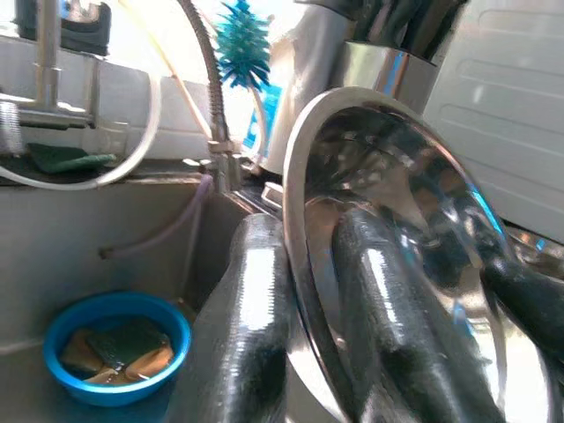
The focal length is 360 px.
Operator: Taking 100 cm as the threshold, is the spot at pixel (180, 236) beyond it from the camera?
Robot: No.
Operator: Any idea how far the spot at pixel (504, 130) is from the blue dish at (116, 344)?
Robot: Roughly 66.8 cm.
Operator: How far off is the spot at pixel (258, 196) from whoever took this picture?
Robot: About 47.3 cm.
Operator: Measure the straight-line distance from the spot at pixel (92, 397) to the spot at pixel (180, 236).
Robot: Approximately 22.8 cm.
